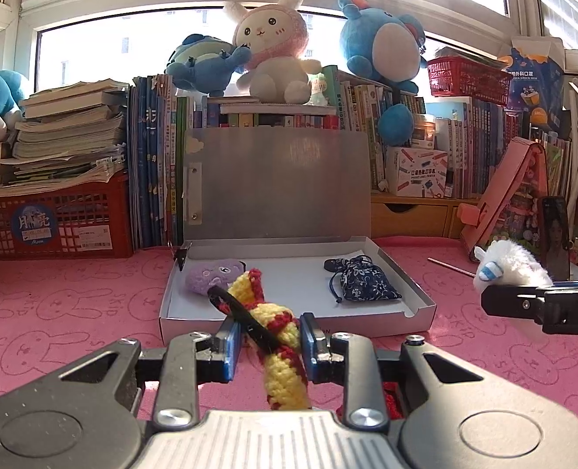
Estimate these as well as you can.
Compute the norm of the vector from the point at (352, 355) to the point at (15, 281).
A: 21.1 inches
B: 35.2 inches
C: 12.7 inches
A
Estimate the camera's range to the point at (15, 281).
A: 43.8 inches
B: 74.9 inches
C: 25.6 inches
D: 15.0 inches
D
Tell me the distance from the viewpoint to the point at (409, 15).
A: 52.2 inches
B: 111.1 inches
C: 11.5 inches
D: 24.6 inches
D
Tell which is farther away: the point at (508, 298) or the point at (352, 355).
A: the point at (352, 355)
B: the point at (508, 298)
B
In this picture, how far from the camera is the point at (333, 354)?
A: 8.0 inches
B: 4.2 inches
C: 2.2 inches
B
